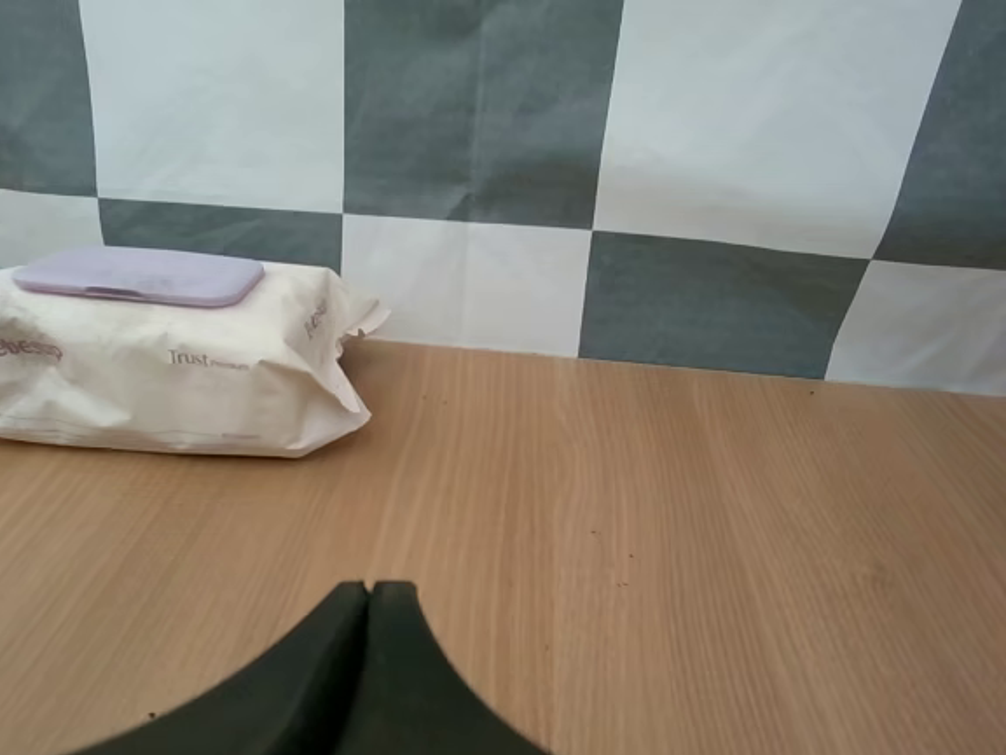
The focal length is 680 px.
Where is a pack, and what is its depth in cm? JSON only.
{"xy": [131, 360], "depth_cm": 30.9}
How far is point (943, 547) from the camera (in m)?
0.313
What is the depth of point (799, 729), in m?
0.235
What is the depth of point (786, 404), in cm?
40.9
